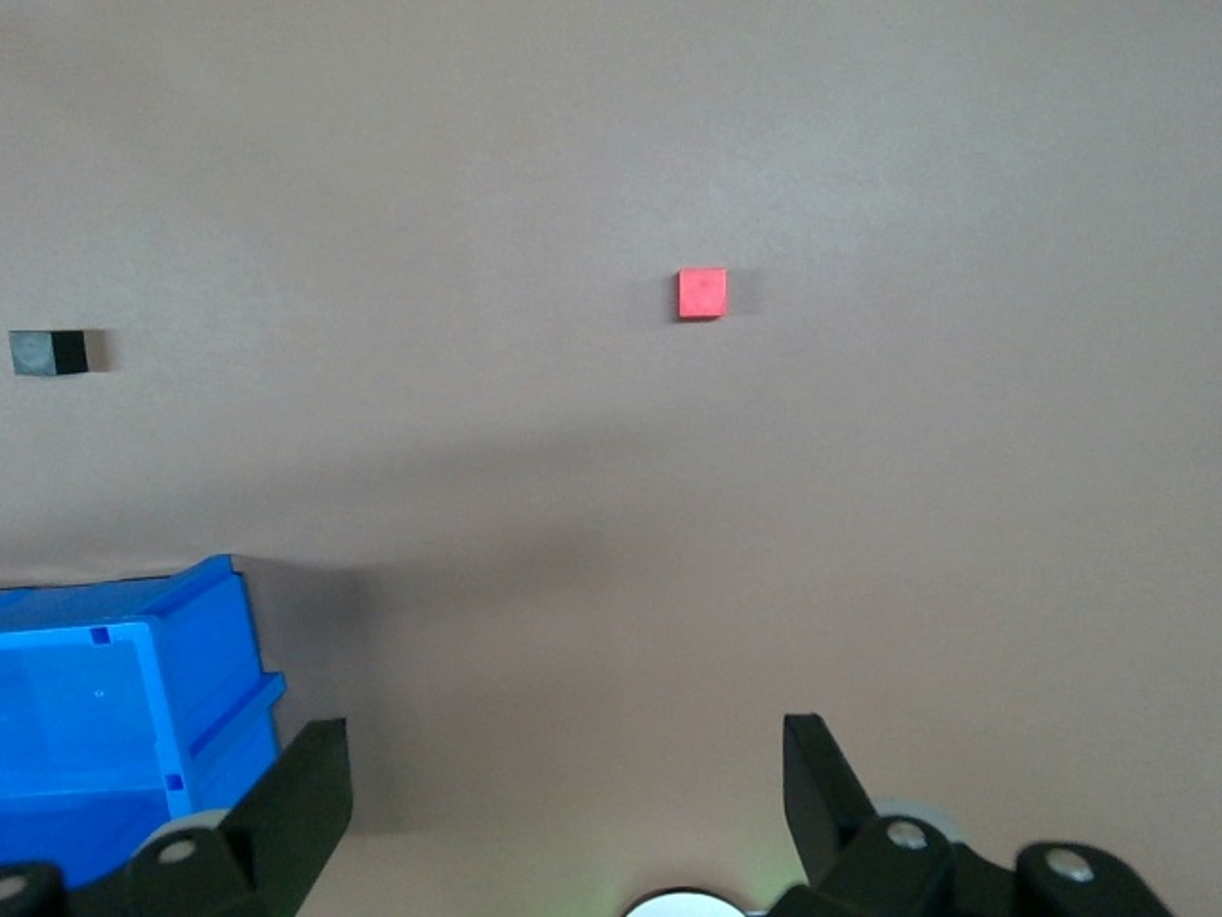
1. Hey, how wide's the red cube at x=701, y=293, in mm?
The span of the red cube at x=701, y=293 from edge to edge is 40mm.
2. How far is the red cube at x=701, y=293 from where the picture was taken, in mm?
The red cube at x=701, y=293 is at a depth of 552mm.
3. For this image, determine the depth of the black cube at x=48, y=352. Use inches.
The distance from the camera to the black cube at x=48, y=352 is 23.5in.
